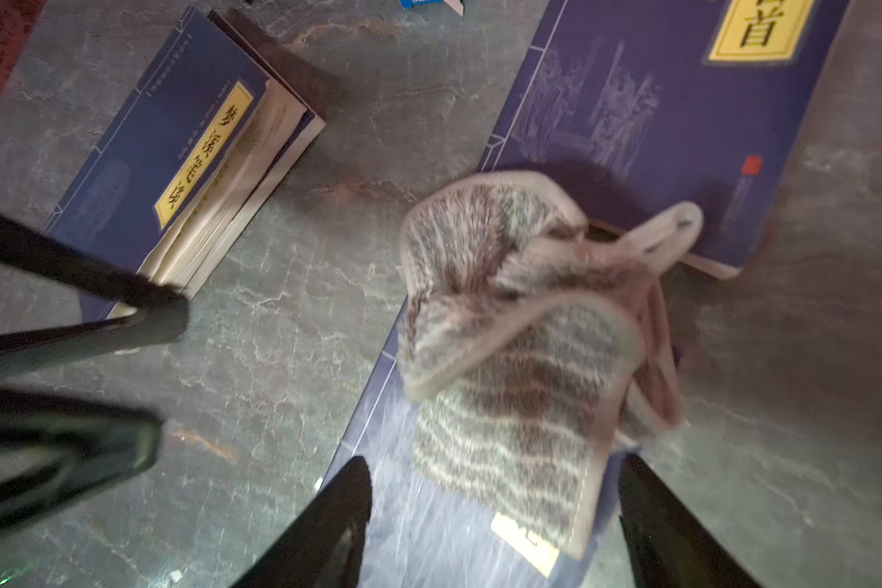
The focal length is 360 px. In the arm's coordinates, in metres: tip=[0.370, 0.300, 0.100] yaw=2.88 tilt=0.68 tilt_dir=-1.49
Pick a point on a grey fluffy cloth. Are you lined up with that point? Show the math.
Grey fluffy cloth: pixel (538, 365)
Where the gripper would land if it went straight down: (525, 438)
Gap right in the picture: about 0.007 m
Gap up in the picture: about 0.026 m
Picture right, in the arm's axes = (cos(yaw), sin(yaw)) = (cos(2.88), sin(2.88)) = (-0.966, 0.259)
Picture up, in the arm's axes = (-sin(yaw), cos(yaw)) = (-0.259, -0.966)
Move = gap right * picture right + gap up * picture up = 0.007 * (-0.966, 0.259) + 0.026 * (-0.259, -0.966) = (-0.013, -0.023) m
Goal = tip + move = (0.370, 0.300) + (-0.013, -0.023) = (0.357, 0.277) m
Length of the move = sqrt((-0.013)^2 + (-0.023)^2) = 0.026 m
Lined up (within 0.02 m)? 0.026 >= 0.02, so no
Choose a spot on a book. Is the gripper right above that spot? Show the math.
Book: pixel (666, 81)
Where the gripper would land if it went straight down: (525, 438)
Gap right in the picture: about 0.063 m
Gap up in the picture: about 0.146 m
Picture right, in the arm's axes = (cos(yaw), sin(yaw)) = (cos(2.88), sin(2.88)) = (-0.966, 0.259)
Picture up, in the arm's axes = (-sin(yaw), cos(yaw)) = (-0.259, -0.966)
Move = gap right * picture right + gap up * picture up = 0.063 * (-0.966, 0.259) + 0.146 * (-0.259, -0.966) = (-0.099, -0.125) m
Goal = tip + move = (0.370, 0.300) + (-0.099, -0.125) = (0.271, 0.175) m
Length of the move = sqrt((-0.099)^2 + (-0.125)^2) = 0.159 m
Lined up (within 0.02 m)? 0.159 >= 0.02, so no
